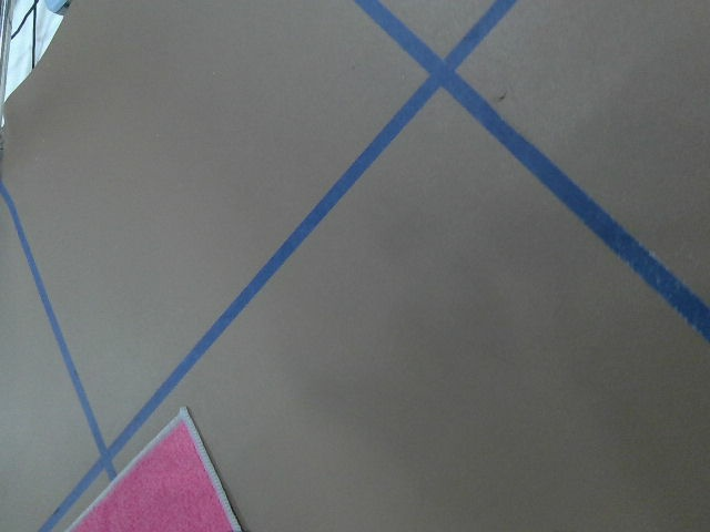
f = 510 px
If you measured from the camera, would the spot at (640, 294) or the spot at (323, 344) be closer?
The spot at (640, 294).
Which is closer to the camera if you compare the spot at (192, 68) and the spot at (691, 441)?
Going with the spot at (691, 441).
quick q: the spot at (359, 486) under 7 inches from the cam?
Nope.
distance from camera to the spot at (486, 486)?
It's roughly 9.9 inches from the lens.
